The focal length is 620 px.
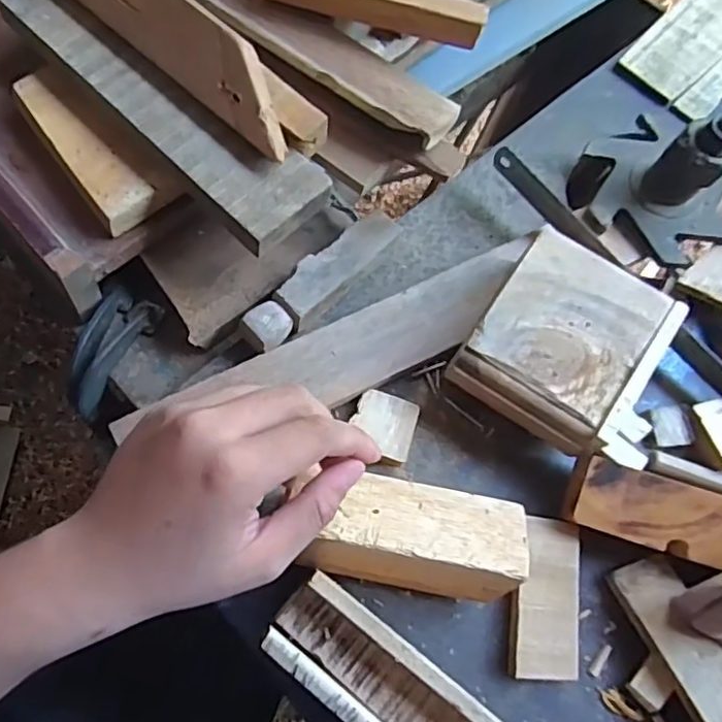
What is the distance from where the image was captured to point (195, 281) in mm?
375

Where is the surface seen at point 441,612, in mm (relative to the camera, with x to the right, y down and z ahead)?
(44, 141, 347)

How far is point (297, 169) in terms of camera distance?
0.344 metres

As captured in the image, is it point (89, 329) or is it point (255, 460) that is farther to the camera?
point (89, 329)

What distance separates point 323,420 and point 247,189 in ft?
0.472

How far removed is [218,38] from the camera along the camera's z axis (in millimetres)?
331

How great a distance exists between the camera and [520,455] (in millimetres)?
387

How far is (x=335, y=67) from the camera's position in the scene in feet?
1.183

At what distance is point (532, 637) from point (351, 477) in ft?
0.478

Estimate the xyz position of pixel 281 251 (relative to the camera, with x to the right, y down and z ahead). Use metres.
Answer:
(-0.053, -0.069, 0.398)

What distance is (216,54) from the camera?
33.3 centimetres

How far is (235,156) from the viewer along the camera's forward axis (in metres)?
0.343

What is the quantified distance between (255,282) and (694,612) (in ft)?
0.992

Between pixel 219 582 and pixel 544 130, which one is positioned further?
pixel 544 130

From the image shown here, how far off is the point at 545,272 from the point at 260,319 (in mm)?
164

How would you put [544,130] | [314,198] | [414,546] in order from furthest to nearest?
[544,130]
[314,198]
[414,546]

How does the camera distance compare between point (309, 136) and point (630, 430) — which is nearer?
point (309, 136)

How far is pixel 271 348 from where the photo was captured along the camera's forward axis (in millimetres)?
366

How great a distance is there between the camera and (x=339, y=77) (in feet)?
1.173

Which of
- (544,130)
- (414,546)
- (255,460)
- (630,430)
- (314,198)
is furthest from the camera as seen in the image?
(544,130)

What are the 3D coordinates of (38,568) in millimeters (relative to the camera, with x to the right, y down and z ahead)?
(-137, 88, 242)

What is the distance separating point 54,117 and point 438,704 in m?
0.385

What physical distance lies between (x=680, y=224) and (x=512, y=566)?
0.264 m
